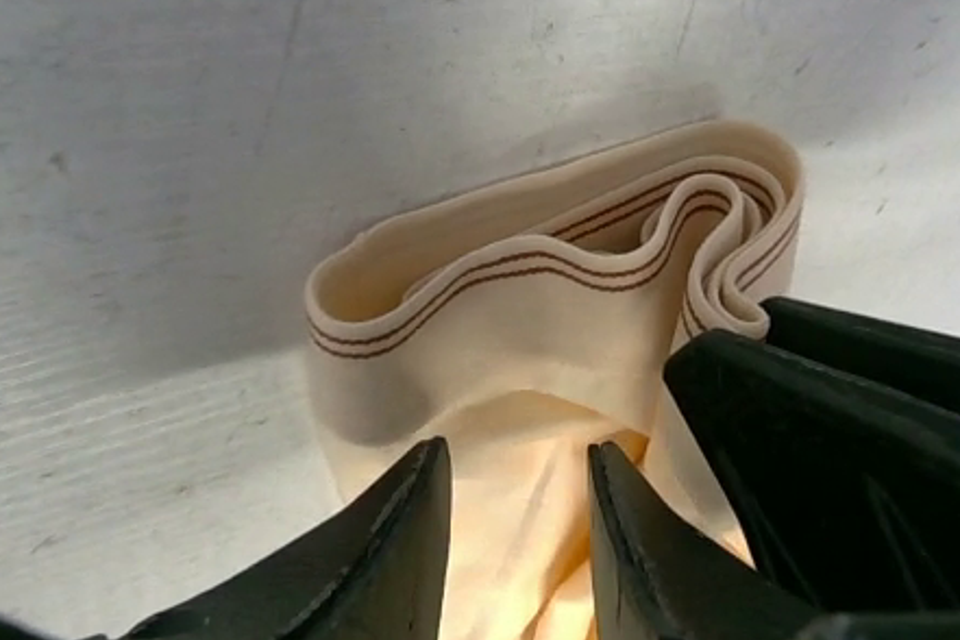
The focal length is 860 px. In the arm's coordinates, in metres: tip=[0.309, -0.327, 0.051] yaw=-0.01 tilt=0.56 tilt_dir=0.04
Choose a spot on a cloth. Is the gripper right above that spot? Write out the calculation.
Cloth: pixel (503, 318)
Going straight down, the gripper lands at: (486, 403)
Offset right in the picture ≈ 0.005 m
Offset up in the picture ≈ 0.019 m
Picture right, in the arm's axes = (cos(yaw), sin(yaw)) = (cos(-0.01), sin(-0.01)) = (1.000, -0.010)
Picture up, in the arm's axes = (-sin(yaw), cos(yaw)) = (0.010, 1.000)
Move = offset right * picture right + offset up * picture up = 0.005 * (1.000, -0.010) + 0.019 * (0.010, 1.000) = (0.005, 0.019) m
New position = tip + move = (0.309, -0.327) + (0.005, 0.019) = (0.314, -0.308) m
Distance to move = sqrt(0.005^2 + 0.019^2) = 0.01965 m
Lined up (within 0.02 m)? 0.01965 < 0.02, so yes
